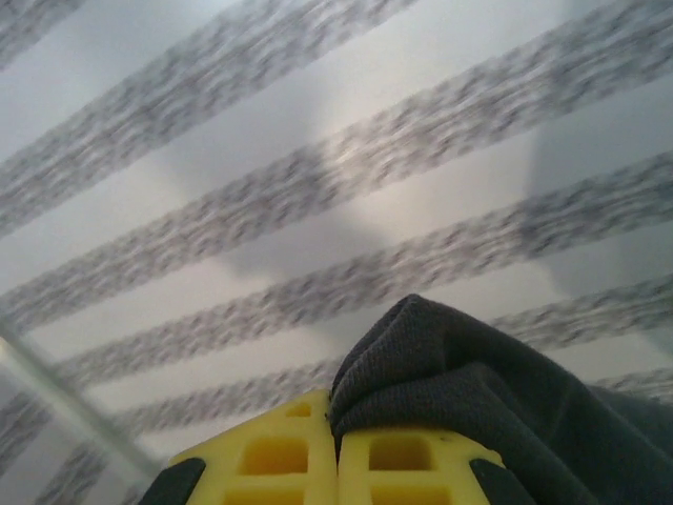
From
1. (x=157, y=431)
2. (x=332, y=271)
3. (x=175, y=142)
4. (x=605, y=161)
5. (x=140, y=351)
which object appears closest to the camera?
(x=605, y=161)

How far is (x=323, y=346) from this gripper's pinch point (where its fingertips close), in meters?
0.463

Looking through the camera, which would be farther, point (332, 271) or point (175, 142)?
point (332, 271)

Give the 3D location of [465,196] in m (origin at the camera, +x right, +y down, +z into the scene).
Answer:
(0.126, -0.060, 0.405)

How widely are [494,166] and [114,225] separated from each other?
435mm

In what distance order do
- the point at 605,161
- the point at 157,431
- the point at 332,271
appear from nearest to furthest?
the point at 605,161
the point at 332,271
the point at 157,431

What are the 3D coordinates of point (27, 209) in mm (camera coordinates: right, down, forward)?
(-383, -58, 507)

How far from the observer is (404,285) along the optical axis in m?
0.474

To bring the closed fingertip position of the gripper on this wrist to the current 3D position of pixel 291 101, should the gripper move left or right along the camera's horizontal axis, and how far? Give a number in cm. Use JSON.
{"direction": "left", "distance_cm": 4.2}

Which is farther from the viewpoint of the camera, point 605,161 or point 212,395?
point 212,395

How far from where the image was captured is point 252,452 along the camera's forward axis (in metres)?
0.070

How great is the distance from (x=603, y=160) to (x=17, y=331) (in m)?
0.820

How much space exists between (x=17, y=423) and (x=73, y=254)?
32.0cm

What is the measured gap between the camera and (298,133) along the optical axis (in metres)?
0.398

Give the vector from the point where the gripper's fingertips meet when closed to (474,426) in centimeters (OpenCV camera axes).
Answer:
(2.3, -0.6, -2.3)

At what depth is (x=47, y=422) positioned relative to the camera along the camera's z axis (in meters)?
0.673

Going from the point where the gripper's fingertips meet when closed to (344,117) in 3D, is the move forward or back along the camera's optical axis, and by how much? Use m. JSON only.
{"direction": "forward", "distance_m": 0.289}

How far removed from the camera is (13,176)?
1.584ft

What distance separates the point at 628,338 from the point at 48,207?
0.697m

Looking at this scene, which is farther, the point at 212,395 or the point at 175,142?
the point at 212,395

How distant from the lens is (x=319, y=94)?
0.375 m

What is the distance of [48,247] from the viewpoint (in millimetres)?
536

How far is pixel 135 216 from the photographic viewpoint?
1.592 ft

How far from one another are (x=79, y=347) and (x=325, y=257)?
1.470 feet

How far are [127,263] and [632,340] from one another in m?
0.610

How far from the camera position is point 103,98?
1.352 feet

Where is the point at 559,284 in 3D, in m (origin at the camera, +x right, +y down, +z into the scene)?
(0.238, 0.029, 0.439)
